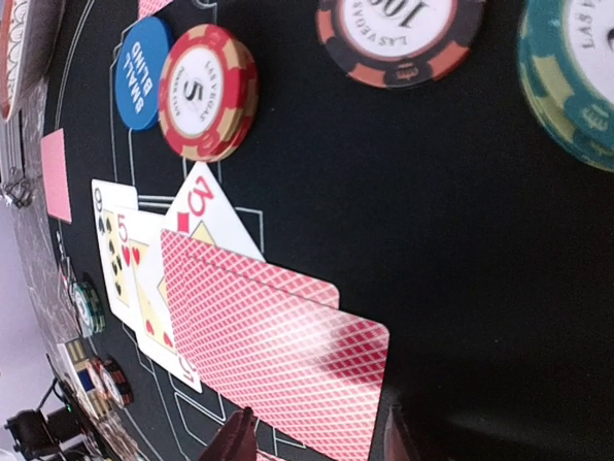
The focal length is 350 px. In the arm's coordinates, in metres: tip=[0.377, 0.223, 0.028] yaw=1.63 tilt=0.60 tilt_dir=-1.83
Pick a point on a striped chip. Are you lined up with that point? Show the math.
Striped chip: at (206, 92)
Going straight down, the gripper lands at: (344, 403)
Offset right in the image ≈ -0.036 m
Offset up in the image ≈ 0.093 m
Image right, in the arm's axes = (cos(yaw), sin(yaw)) = (cos(1.63), sin(1.63)) = (-0.059, 0.998)
Image up, in the arm's axes = (-sin(yaw), cos(yaw)) = (-0.998, -0.059)
Move = offset right × image right + offset up × image up = -0.036 × (-0.059, 0.998) + 0.093 × (-0.998, -0.059) = (-0.091, -0.041) m
Target = tip + move = (0.377, 0.223) + (-0.091, -0.041) = (0.286, 0.182) m
Distance to move = √((-0.091)² + (-0.041)²) = 0.100 m
Lined up (within 0.02 m)? 0.100 ≥ 0.02, so no
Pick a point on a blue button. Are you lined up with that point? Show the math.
Blue button: at (141, 71)
Going straight down, the gripper lands at: (344, 403)
Offset right in the image ≈ -0.092 m
Offset up in the image ≈ 0.113 m
Image right, in the arm's axes = (cos(yaw), sin(yaw)) = (cos(1.63), sin(1.63)) = (-0.059, 0.998)
Image up, in the arm's axes = (-sin(yaw), cos(yaw)) = (-0.998, -0.059)
Move = offset right × image right + offset up × image up = -0.092 × (-0.059, 0.998) + 0.113 × (-0.998, -0.059) = (-0.107, -0.098) m
Target = tip + move = (0.377, 0.223) + (-0.107, -0.098) = (0.270, 0.125) m
Distance to move = √((-0.107)² + (-0.098)²) = 0.145 m
Lined up (within 0.02 m)? 0.145 ≥ 0.02, so no
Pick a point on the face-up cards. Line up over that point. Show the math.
Face-up cards: at (124, 258)
Going straight down, the gripper lands at: (344, 403)
Offset right in the image ≈ -0.137 m
Offset up in the image ≈ 0.025 m
Image right, in the arm's axes = (cos(yaw), sin(yaw)) = (cos(1.63), sin(1.63)) = (-0.059, 0.998)
Image up, in the arm's axes = (-sin(yaw), cos(yaw)) = (-0.998, -0.059)
Move = offset right × image right + offset up × image up = -0.137 × (-0.059, 0.998) + 0.025 × (-0.998, -0.059) = (-0.017, -0.138) m
Target = tip + move = (0.377, 0.223) + (-0.017, -0.138) = (0.360, 0.085) m
Distance to move = √((-0.017)² + (-0.138)²) = 0.139 m
Lined up before moving (within 0.02 m)? 0.139 ≥ 0.02, so no
